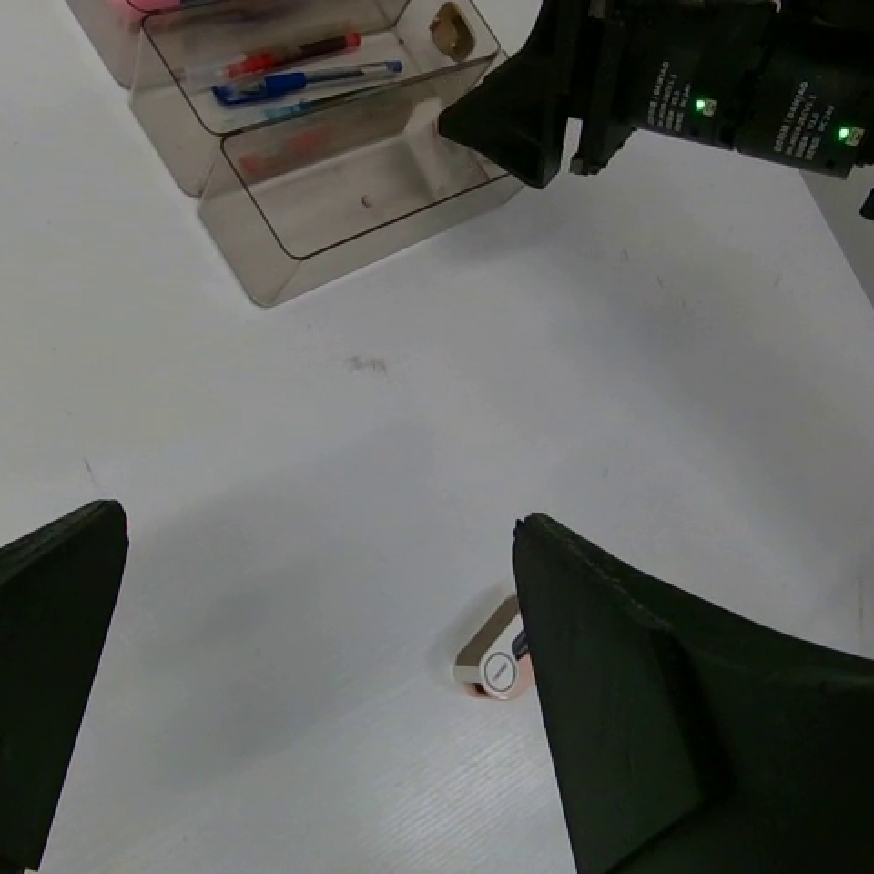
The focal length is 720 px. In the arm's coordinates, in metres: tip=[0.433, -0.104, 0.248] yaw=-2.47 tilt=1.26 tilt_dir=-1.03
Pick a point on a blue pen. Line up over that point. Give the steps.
Blue pen: at (274, 86)
Going straight down, the gripper lands at: (151, 625)
Error right in the picture ≈ 0.039 m
Error up in the picture ≈ 0.337 m
Picture right, in the arm's axes = (cos(yaw), sin(yaw)) = (cos(-2.47), sin(-2.47)) = (-0.783, -0.622)
Picture up, in the arm's axes = (-sin(yaw), cos(yaw)) = (0.622, -0.783)
Move = error right · picture right + error up · picture up = 0.039 · (-0.783, -0.622) + 0.337 · (0.622, -0.783) = (0.179, -0.288) m
New position = tip + move = (0.433, -0.104) + (0.179, -0.288) = (0.612, -0.392) m
Length of the move = √(0.179² + (-0.288)²) = 0.339 m
Lined up to begin with (within 0.02 m)? 0.339 ≥ 0.02, so no
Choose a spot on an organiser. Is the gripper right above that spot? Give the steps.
Organiser: at (192, 40)
Going straight down, the gripper lands at: (151, 625)
Error right in the picture ≈ -0.015 m, ignoring height (the point only appears right of the landing spot because of the viewpoint)
Error up in the picture ≈ 0.353 m
Picture right, in the arm's axes = (cos(yaw), sin(yaw)) = (cos(-2.47), sin(-2.47)) = (-0.783, -0.622)
Picture up, in the arm's axes = (-sin(yaw), cos(yaw)) = (0.622, -0.783)
Move = error right · picture right + error up · picture up = -0.015 · (-0.783, -0.622) + 0.353 · (0.622, -0.783) = (0.231, -0.267) m
New position = tip + move = (0.433, -0.104) + (0.231, -0.267) = (0.664, -0.371) m
Length of the move = √(0.231² + (-0.267)²) = 0.353 m
Lined up (within 0.02 m)? 0.353 ≥ 0.02, so no
